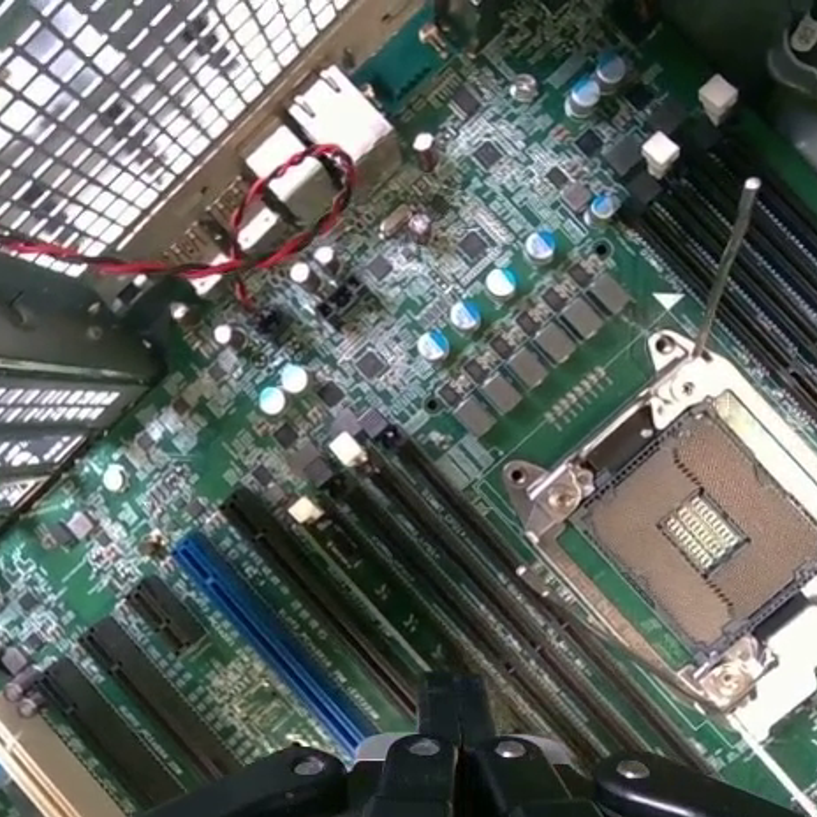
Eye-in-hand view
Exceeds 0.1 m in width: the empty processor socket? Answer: No
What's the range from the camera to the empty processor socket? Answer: 0.200 m
